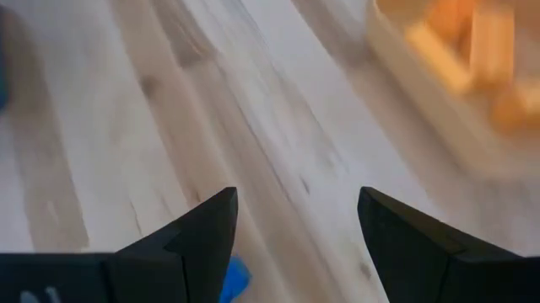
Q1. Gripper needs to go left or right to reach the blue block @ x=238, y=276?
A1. Left

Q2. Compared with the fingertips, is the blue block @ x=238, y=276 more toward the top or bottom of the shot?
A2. Bottom

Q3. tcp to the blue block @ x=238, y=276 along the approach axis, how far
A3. 4.5 centimeters

